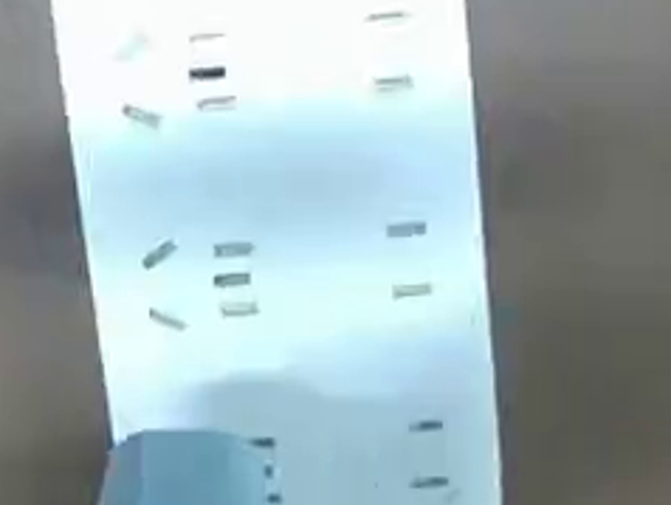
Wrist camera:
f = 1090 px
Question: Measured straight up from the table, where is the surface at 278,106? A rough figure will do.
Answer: approximately 2 cm

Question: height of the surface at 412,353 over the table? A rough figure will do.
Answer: approximately 2 cm

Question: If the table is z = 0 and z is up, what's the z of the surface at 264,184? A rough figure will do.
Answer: approximately 2 cm

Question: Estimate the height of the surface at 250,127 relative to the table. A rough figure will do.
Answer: approximately 2 cm

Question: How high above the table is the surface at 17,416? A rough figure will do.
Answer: approximately 0 cm

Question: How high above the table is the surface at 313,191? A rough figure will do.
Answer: approximately 2 cm

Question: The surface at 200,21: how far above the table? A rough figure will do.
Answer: approximately 2 cm

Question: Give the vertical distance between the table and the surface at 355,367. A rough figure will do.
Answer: approximately 2 cm

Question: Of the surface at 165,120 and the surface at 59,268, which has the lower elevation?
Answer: the surface at 59,268

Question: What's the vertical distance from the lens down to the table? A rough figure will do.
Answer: approximately 24 cm

